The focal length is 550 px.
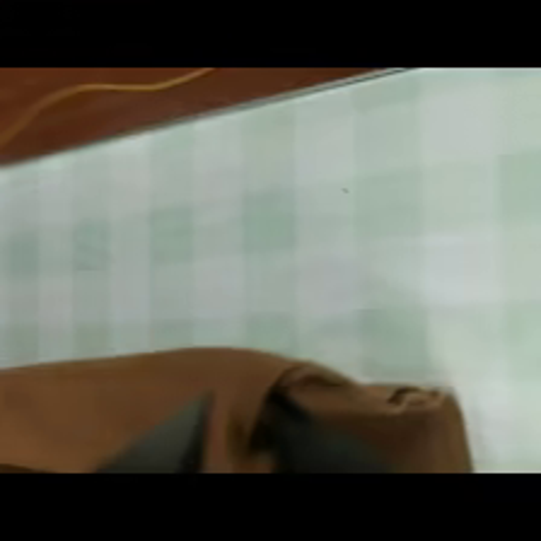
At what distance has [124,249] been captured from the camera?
0.425 meters

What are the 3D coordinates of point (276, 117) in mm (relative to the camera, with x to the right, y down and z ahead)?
(28, -123, 370)

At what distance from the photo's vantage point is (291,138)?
36.4 centimetres

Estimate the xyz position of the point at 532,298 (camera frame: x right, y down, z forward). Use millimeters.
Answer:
(156, -1, 291)

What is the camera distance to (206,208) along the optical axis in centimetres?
39.2

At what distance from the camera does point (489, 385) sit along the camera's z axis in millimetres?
298

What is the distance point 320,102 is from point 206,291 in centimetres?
14.5

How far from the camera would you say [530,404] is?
28.9 centimetres

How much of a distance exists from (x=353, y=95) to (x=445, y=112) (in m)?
0.058

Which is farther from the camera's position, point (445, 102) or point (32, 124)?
point (32, 124)

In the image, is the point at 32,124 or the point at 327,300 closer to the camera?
the point at 327,300

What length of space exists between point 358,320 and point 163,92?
0.745ft

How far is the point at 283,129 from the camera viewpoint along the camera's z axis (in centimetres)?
36.7

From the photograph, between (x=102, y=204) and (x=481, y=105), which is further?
(x=102, y=204)

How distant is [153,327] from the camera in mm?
403

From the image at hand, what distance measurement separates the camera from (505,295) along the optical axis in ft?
0.975

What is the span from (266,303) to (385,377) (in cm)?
8.8

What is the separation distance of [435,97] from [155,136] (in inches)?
7.92

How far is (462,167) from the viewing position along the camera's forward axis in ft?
1.021

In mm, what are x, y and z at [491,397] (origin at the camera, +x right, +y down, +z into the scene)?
(136, 52, 295)

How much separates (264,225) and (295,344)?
0.082 meters
